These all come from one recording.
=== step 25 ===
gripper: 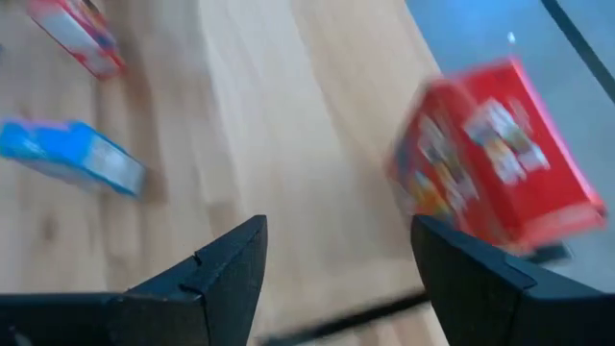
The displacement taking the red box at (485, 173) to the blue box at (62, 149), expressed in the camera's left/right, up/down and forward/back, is 11.9 inches to the left, 0.9 inches up and 6.8 inches forward.
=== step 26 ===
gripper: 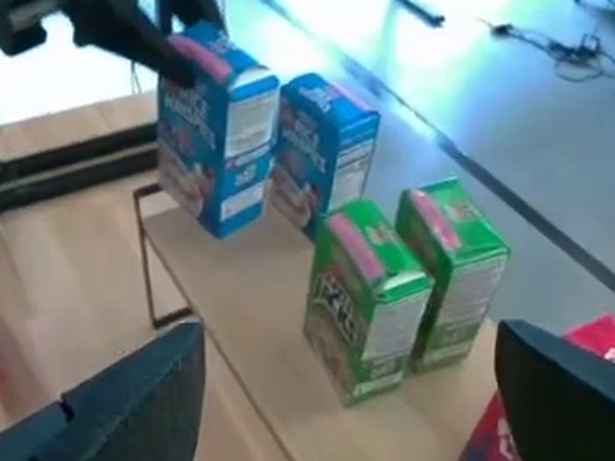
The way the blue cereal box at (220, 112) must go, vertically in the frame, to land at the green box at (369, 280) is down.
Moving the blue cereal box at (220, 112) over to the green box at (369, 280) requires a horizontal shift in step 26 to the right.
